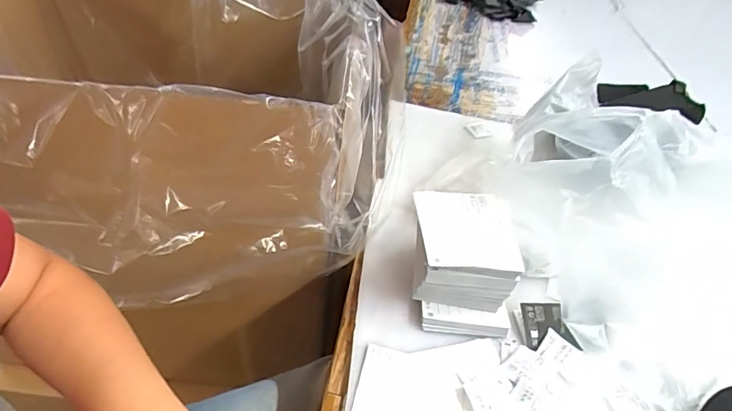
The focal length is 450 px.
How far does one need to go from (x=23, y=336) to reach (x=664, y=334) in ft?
1.88

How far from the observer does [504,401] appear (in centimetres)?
42.1

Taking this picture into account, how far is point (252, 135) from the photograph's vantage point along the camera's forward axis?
0.44 m

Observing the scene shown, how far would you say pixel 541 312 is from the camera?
49.3 centimetres

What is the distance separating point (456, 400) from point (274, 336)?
1.374ft

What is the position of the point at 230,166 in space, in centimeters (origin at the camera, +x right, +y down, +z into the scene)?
(-13.8, -4.0, 45.7)

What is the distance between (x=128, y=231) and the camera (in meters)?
0.46

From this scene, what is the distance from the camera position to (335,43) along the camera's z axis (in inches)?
22.89

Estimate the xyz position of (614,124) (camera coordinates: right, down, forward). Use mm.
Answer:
(280, -92, 524)

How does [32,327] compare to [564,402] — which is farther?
[564,402]

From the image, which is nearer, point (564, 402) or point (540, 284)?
point (564, 402)

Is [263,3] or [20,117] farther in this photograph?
[263,3]

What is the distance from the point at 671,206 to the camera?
0.47m

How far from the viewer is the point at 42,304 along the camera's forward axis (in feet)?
1.04

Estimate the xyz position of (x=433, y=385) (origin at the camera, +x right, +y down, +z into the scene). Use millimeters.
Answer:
(63, 170, 425)

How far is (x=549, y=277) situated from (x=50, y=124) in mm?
566

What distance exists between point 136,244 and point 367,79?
1.058 feet

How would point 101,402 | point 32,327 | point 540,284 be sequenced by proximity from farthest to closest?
point 540,284 > point 32,327 > point 101,402

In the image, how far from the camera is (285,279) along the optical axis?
55.3 centimetres

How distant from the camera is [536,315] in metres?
0.49

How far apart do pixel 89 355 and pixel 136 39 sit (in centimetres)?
75.4

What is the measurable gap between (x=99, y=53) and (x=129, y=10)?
0.350ft

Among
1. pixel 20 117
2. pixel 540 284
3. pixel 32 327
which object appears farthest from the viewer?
pixel 540 284
